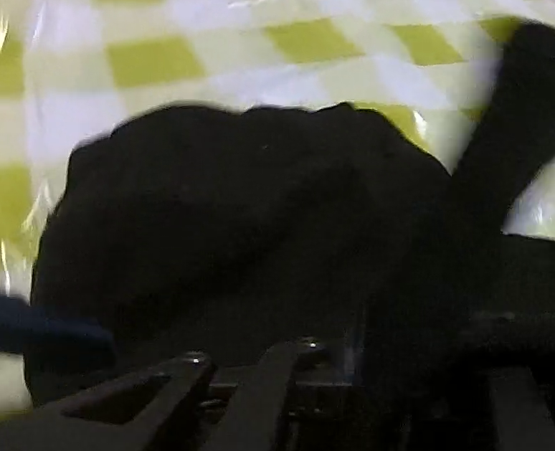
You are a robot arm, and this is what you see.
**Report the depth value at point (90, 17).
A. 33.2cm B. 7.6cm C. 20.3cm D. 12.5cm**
A.

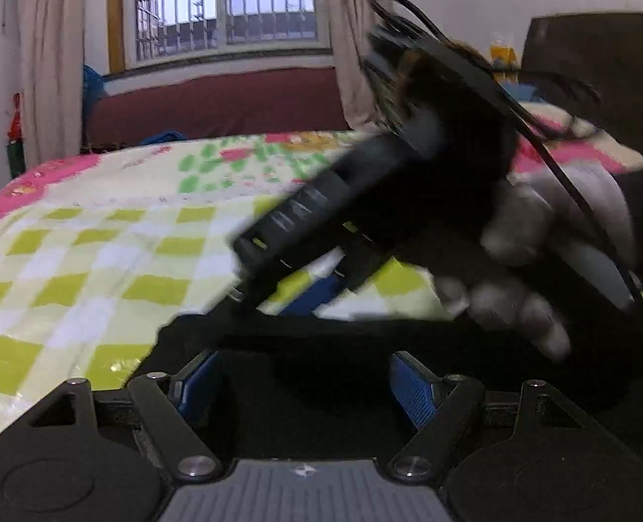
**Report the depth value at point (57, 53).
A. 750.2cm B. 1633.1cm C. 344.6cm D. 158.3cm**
D.

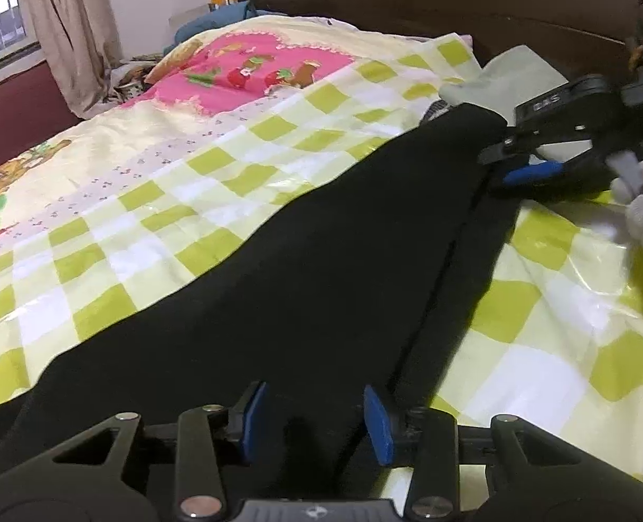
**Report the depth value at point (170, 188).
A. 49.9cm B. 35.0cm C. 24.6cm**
A.

